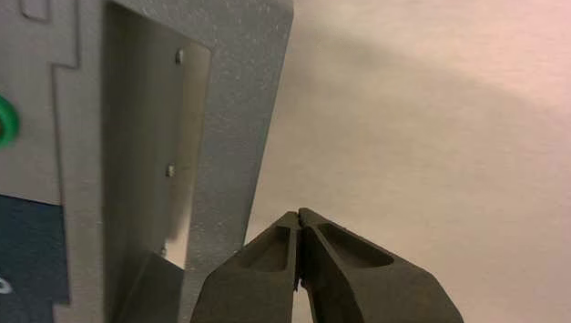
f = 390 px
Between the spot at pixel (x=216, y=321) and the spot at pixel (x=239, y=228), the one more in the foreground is the spot at pixel (x=216, y=321).
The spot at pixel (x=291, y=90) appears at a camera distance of 17 cm.
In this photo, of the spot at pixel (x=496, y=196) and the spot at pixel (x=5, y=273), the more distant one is the spot at pixel (x=496, y=196).
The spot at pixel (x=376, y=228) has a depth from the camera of 21 cm.
